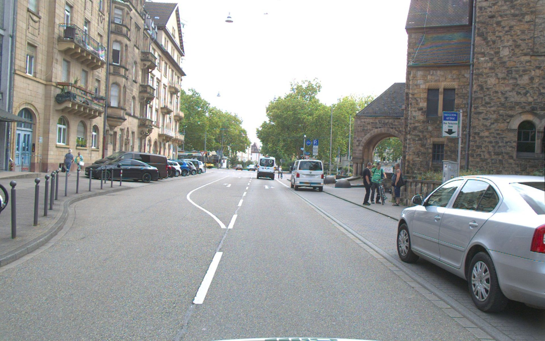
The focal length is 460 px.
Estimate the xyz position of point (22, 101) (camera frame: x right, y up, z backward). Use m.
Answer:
(-14.56, 3.63, -26.26)

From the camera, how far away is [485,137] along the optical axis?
21.4 metres

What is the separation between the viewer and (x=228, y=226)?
11052 millimetres

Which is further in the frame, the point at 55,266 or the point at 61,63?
the point at 61,63

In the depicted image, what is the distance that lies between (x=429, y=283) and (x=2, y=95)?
25533 mm

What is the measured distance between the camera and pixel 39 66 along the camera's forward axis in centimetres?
2805

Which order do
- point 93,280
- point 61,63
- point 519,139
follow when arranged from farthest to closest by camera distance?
point 61,63 > point 519,139 > point 93,280

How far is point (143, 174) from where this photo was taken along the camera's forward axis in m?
30.6

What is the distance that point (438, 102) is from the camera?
24.6 m

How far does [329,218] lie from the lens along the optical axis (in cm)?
1377

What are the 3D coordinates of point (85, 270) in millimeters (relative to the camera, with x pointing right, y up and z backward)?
(-2601, -1332, -6212)

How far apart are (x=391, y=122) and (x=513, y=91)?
1052 inches

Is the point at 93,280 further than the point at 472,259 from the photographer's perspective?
Yes

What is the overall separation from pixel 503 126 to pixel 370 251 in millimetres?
15732

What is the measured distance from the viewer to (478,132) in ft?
70.4

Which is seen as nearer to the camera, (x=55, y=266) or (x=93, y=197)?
(x=55, y=266)

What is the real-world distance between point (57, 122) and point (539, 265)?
31109mm

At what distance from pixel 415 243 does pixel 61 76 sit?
29.2 metres

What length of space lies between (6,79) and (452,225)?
25789 millimetres

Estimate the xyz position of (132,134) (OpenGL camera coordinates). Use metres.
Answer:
(-15.69, 3.44, -49.60)

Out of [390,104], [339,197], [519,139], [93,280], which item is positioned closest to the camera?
[93,280]

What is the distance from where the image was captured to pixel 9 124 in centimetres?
2495

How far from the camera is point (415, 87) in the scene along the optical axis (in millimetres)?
24843
